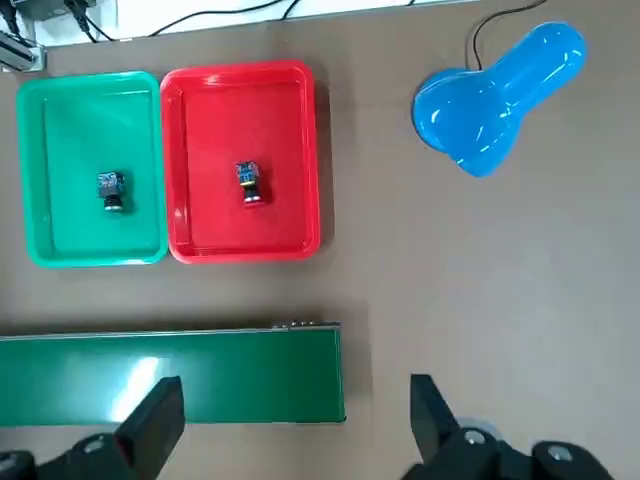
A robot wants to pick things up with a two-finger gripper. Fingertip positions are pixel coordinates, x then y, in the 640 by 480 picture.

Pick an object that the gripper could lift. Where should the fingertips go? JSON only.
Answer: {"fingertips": [[238, 190], [269, 179]]}

